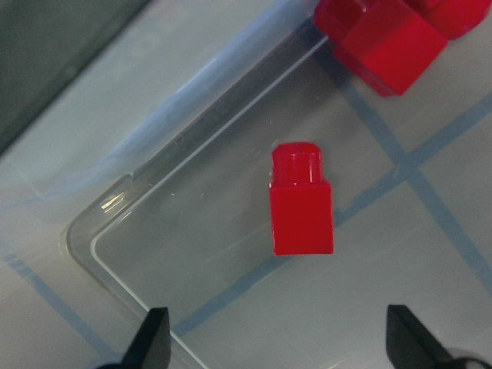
* **offset from gripper axis to the red block located at (300,190):** 1 centimetre to the right, 5 centimetres up
